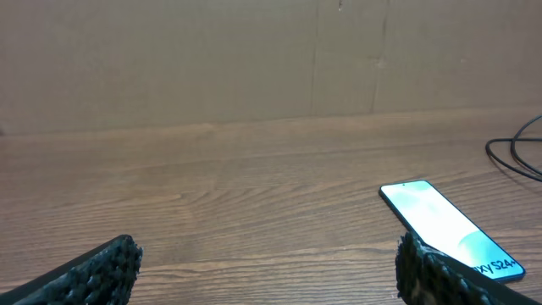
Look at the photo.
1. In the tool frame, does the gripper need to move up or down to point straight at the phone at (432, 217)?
down
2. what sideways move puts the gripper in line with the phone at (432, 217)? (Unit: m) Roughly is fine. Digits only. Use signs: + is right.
0.20
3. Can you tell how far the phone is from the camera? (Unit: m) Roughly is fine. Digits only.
0.33
